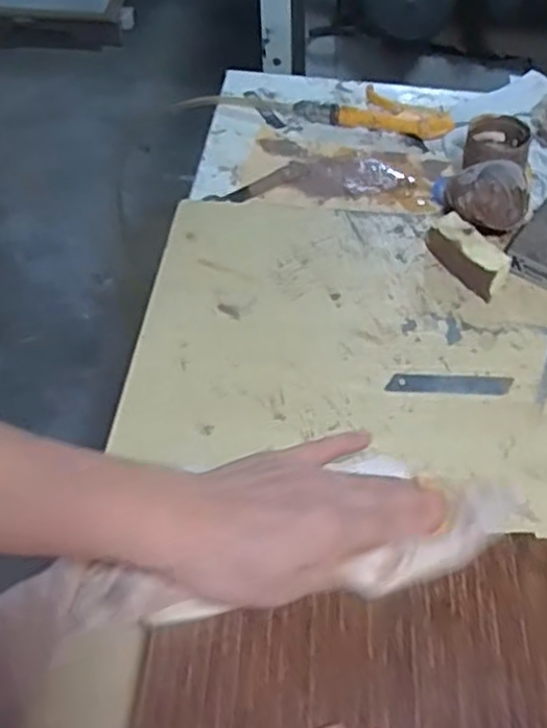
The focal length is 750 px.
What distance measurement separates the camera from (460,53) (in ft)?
5.06

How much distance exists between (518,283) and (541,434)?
15.4cm

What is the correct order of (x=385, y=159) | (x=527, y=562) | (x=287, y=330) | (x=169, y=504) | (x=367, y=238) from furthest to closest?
(x=385, y=159)
(x=367, y=238)
(x=287, y=330)
(x=527, y=562)
(x=169, y=504)

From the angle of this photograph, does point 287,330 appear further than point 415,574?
Yes

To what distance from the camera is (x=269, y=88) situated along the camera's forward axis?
0.87 metres

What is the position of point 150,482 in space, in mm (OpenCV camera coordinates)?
(-58, 56, 400)

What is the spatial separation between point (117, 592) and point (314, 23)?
1.46m

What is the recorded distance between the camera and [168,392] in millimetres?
594

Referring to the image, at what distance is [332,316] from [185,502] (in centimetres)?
27.6

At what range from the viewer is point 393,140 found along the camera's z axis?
2.642 ft

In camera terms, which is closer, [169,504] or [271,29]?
[169,504]

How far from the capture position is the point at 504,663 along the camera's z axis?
1.329ft

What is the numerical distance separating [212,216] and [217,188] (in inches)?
1.83

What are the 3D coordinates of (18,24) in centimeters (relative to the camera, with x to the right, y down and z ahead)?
(-82.3, -112.6, 250.4)

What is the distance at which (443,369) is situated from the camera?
0.60 m

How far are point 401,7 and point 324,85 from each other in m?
0.49

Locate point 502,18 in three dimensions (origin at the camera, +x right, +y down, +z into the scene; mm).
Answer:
(441, -673, 1338)

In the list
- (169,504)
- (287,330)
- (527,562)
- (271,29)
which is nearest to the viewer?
(169,504)

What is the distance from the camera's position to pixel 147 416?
1.891 feet

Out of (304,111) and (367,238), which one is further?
(304,111)

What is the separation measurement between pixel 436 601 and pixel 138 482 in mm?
176

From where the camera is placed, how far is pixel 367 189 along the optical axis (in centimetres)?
75.3

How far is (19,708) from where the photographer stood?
466mm
